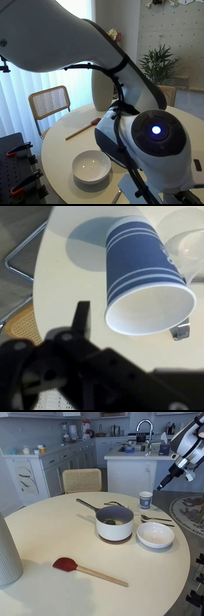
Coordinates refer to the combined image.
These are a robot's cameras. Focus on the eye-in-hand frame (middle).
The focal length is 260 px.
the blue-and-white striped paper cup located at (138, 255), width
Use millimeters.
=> 74 millimeters
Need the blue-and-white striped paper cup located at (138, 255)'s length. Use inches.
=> 4.9 inches
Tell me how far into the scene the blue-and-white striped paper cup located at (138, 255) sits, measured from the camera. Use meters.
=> 0.263 meters
